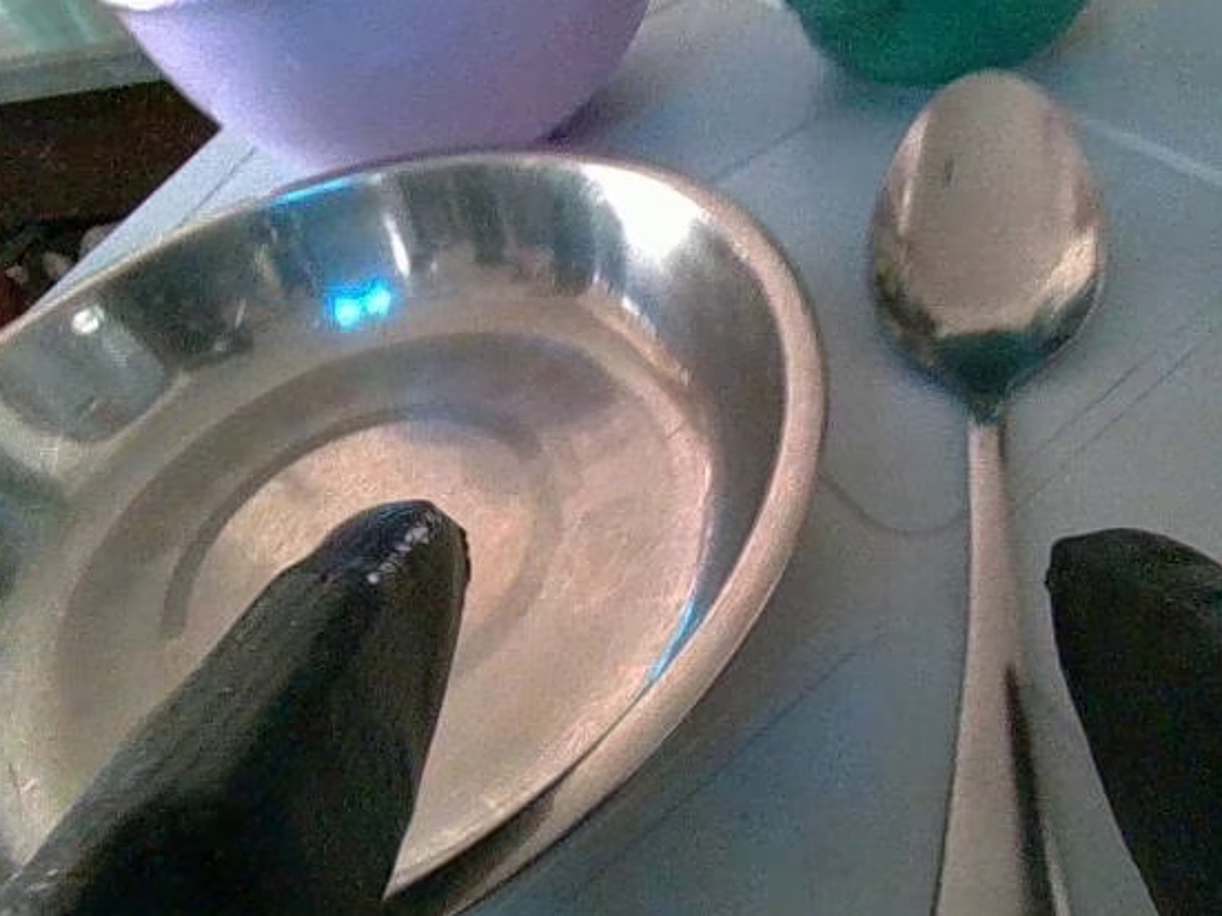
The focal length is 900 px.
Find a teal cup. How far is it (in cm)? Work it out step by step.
Pixel: (937, 21)
Opposite edges: (808, 33), (1065, 33)
Apparent span = 1065 - 808 = 257 px
Actual span ≈ 6.1 cm
Distance from the camera = focal length · actual span / apparent span = 900 · 6.1 / 257 = 21.4 cm
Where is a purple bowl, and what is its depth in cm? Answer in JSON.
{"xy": [384, 56], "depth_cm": 18.7}
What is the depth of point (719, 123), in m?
0.235
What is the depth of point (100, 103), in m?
0.439
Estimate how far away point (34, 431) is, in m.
0.168
